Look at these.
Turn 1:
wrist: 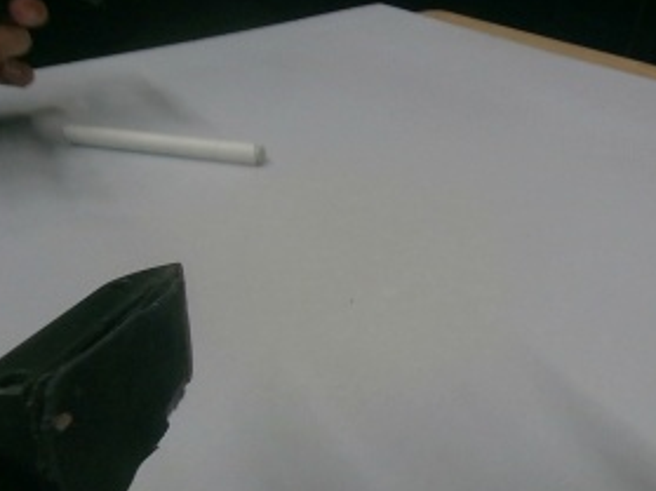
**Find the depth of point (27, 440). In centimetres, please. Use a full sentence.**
Point (27, 440) has a depth from the camera of 5.9 cm.

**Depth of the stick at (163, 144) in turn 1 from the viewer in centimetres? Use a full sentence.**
The range from the camera to the stick at (163, 144) in turn 1 is 34.1 cm.

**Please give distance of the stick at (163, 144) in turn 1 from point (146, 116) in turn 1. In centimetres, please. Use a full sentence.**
The stick at (163, 144) in turn 1 and point (146, 116) in turn 1 sit about 8.0 cm from each other.

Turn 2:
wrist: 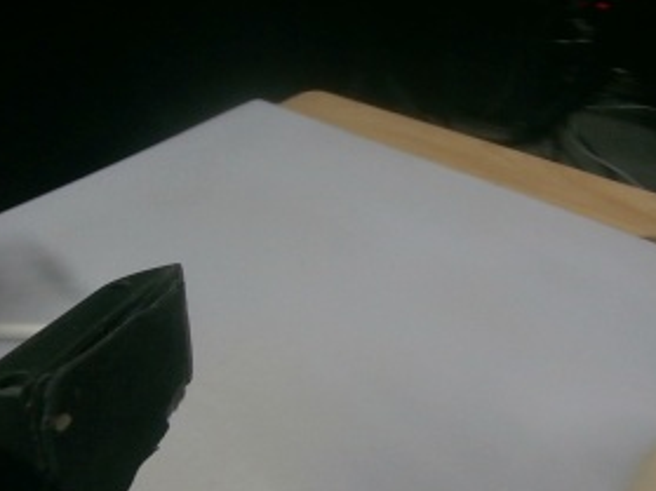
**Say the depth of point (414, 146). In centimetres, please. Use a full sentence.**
Along the camera's viewing axis, point (414, 146) is 60.2 cm out.

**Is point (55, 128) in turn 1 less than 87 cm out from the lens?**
yes

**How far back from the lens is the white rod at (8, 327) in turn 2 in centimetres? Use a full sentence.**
From where the picture was taken, the white rod at (8, 327) in turn 2 is about 42.3 cm away.

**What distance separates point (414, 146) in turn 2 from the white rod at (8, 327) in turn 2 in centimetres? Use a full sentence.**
Measured in 3D, the distance from point (414, 146) in turn 2 to the white rod at (8, 327) in turn 2 is 43.4 cm.

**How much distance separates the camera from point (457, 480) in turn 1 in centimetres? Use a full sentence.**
Relative to the camera, point (457, 480) in turn 1 sits at a depth of 15.1 cm.

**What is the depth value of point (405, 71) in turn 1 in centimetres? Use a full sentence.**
The estimated depth of point (405, 71) in turn 1 from the camera is 45.4 cm.

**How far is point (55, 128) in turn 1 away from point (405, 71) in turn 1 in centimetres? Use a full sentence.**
The actual distance between point (55, 128) in turn 1 and point (405, 71) in turn 1 is close to 28.2 cm.

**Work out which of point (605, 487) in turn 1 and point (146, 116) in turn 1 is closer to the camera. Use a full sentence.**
Of point (605, 487) in turn 1 and point (146, 116) in turn 1, the shallower in depth is point (605, 487) in turn 1.

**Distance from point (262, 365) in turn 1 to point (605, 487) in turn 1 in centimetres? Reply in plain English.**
Straight-line distance, point (605, 487) in turn 1 to point (262, 365) in turn 1: 12.3 cm.

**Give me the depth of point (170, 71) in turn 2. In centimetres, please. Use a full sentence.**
Point (170, 71) in turn 2 is at a depth of 78.9 cm.

